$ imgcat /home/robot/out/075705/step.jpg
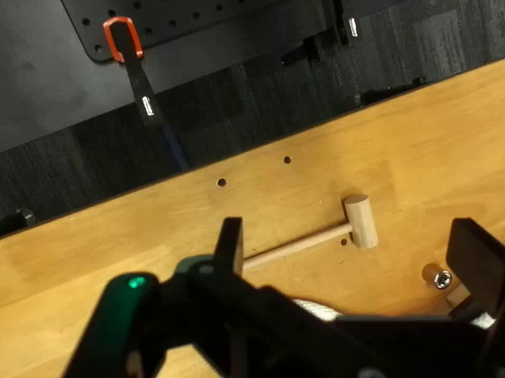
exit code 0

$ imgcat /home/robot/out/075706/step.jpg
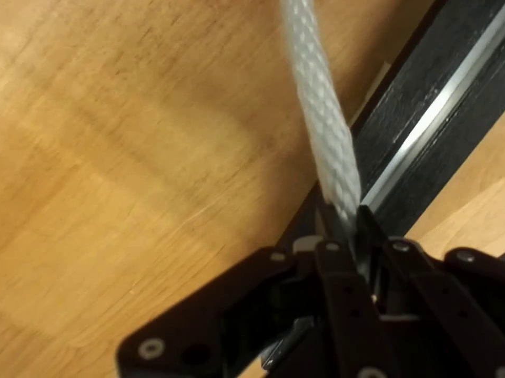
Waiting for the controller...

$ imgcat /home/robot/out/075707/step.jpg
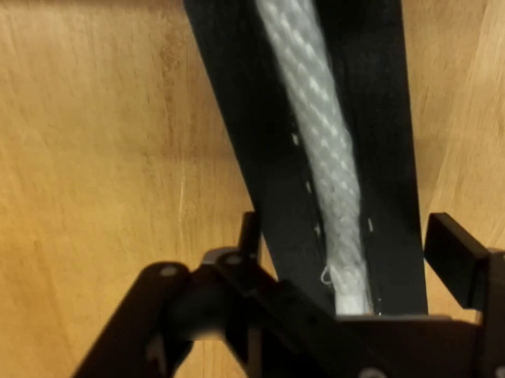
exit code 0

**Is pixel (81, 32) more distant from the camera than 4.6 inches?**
yes

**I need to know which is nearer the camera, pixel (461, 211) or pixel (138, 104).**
pixel (138, 104)

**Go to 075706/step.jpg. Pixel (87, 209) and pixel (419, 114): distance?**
around 9.0 inches

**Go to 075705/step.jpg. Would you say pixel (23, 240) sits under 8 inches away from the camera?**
no

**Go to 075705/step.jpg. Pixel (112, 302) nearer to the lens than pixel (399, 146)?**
yes

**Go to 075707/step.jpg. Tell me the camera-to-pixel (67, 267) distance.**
around 9.4 inches

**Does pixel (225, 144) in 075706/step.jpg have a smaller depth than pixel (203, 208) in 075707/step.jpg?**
no

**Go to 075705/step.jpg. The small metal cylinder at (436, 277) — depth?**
around 19.3 inches

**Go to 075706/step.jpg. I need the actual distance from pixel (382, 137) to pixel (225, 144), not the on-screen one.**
around 4.2 inches

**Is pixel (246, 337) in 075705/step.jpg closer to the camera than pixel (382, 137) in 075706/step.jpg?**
yes

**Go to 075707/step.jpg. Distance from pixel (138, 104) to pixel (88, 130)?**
around 1.2 inches

